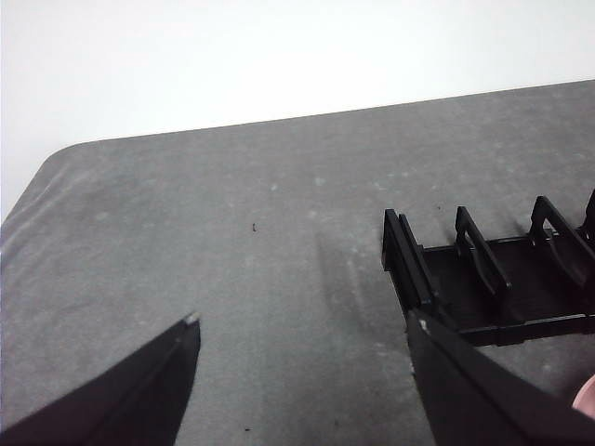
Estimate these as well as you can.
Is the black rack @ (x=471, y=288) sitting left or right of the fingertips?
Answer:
right
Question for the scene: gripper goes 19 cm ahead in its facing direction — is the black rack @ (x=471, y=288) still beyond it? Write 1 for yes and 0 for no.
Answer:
1
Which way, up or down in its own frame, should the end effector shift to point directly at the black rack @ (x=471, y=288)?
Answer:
down
